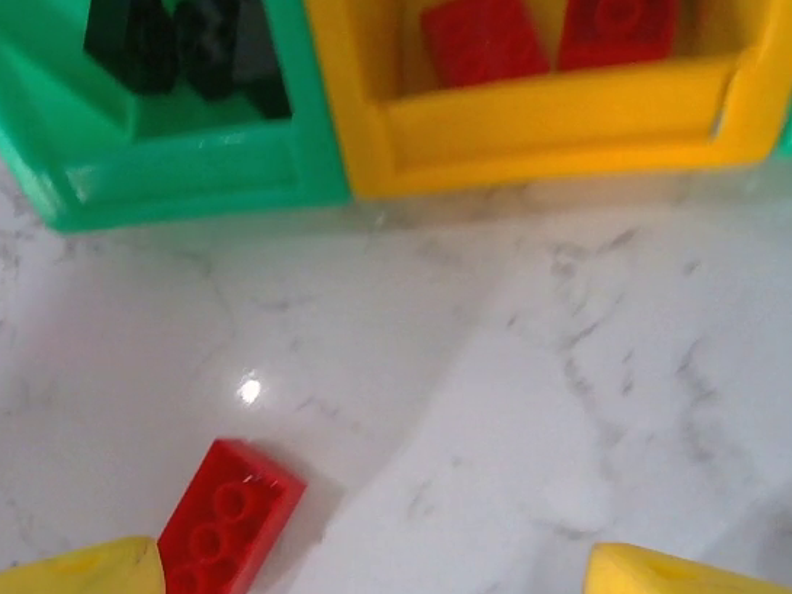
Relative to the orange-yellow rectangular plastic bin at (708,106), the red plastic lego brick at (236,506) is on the left in the image.
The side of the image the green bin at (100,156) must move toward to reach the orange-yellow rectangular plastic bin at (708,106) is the right.
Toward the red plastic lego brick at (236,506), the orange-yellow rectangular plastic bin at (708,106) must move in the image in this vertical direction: down.
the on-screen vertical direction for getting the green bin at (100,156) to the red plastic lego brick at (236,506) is down
